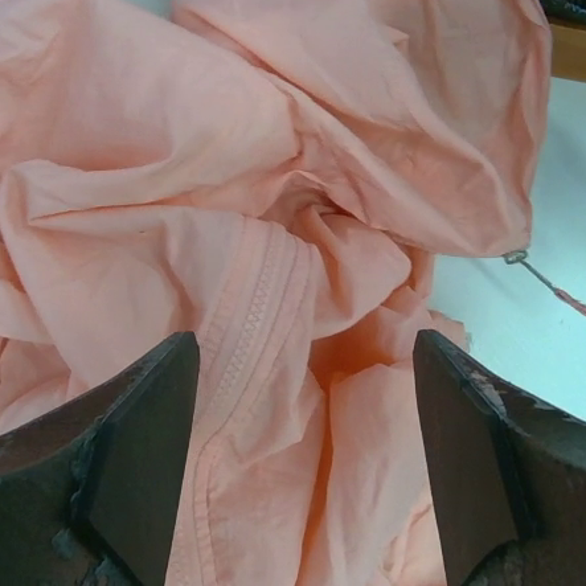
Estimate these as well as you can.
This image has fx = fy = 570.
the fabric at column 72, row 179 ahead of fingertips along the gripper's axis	8 centimeters.
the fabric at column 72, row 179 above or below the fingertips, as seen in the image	Above.
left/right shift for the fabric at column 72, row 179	8 centimeters to the left.
